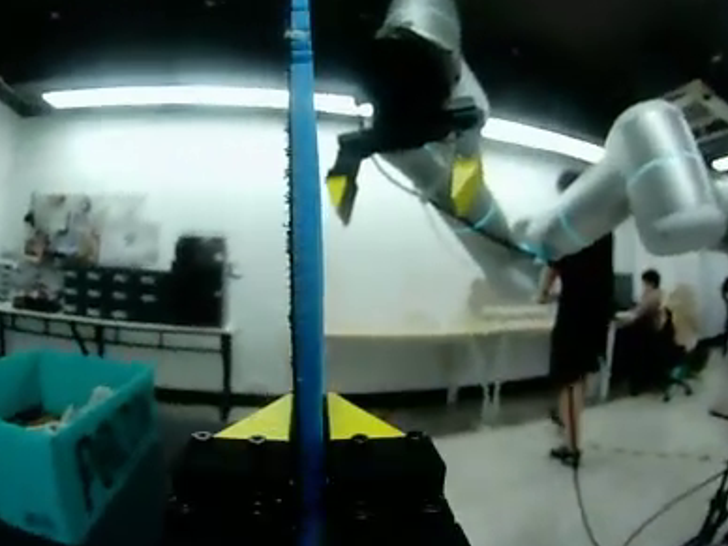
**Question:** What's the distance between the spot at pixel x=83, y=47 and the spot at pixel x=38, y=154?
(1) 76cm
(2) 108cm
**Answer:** 2

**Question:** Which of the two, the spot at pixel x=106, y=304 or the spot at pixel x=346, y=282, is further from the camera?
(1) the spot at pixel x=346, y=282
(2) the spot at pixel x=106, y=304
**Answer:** 1

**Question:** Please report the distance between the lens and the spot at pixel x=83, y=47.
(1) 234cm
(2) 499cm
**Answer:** 1

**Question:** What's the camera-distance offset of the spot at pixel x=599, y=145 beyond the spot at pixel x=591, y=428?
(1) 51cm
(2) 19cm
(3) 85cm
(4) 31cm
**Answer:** 3

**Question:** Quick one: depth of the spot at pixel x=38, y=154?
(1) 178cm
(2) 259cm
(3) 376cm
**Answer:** 2

